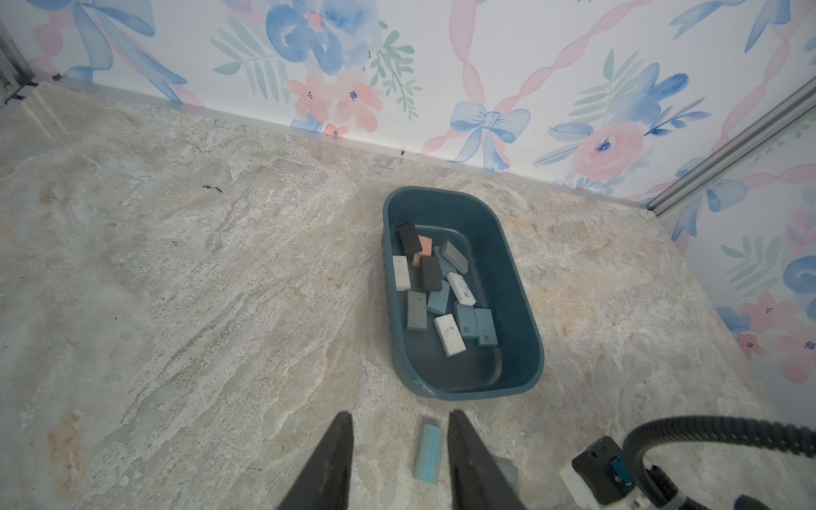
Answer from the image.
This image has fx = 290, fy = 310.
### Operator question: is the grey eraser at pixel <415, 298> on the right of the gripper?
Yes

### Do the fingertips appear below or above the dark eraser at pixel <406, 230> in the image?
Below

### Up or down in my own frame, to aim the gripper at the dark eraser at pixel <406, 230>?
down

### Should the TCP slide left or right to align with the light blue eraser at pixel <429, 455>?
right

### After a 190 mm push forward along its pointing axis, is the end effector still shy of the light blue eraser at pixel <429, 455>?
No

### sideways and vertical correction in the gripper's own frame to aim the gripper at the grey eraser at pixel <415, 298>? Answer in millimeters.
right by 16 / down by 113

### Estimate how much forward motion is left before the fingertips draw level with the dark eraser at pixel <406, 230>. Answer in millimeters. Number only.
310

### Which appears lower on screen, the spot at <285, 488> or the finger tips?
The spot at <285, 488>

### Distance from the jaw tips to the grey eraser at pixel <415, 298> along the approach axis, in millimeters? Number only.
233

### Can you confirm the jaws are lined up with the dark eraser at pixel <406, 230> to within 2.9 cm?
No

